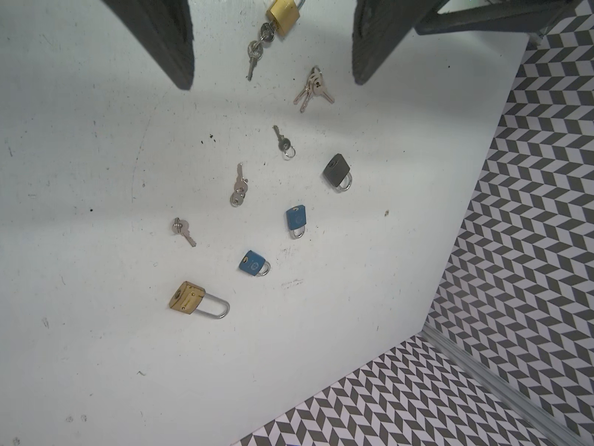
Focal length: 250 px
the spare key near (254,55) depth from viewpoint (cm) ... 22.3
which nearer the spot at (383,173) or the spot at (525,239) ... spot at (383,173)
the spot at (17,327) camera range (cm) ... 19.5
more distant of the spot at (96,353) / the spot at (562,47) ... spot at (562,47)
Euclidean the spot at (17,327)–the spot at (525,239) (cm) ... 86.5
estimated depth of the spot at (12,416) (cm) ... 22.0
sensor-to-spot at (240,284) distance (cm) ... 31.4
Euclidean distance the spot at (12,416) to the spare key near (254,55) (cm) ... 38.6
